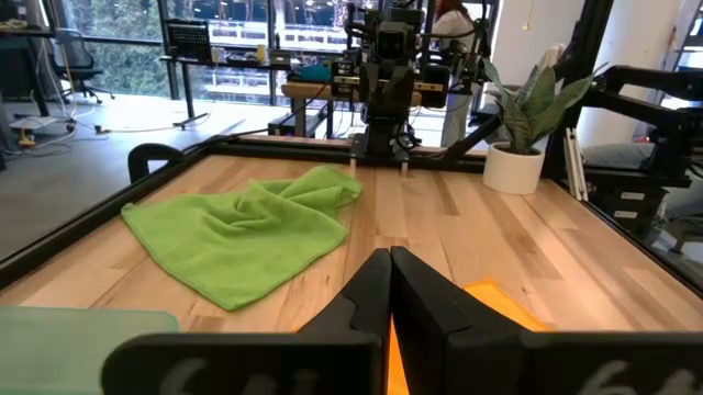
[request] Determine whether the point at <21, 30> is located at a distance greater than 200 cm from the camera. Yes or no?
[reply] Yes
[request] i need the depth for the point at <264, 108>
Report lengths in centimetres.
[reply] 423.4
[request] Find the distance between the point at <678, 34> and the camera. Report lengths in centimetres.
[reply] 281.6
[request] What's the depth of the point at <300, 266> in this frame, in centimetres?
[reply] 40.0
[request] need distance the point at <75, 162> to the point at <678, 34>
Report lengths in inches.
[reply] 204.3
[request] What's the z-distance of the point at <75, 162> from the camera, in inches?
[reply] 123.9
